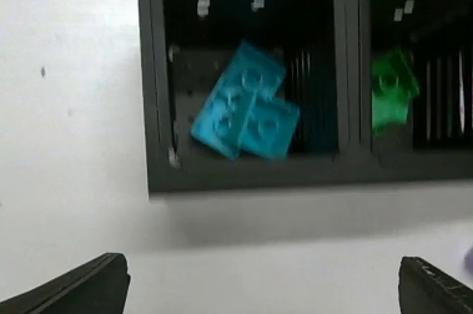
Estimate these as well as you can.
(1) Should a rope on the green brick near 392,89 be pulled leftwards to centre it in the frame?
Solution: Yes.
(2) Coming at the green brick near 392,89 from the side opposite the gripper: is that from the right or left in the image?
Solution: Right.
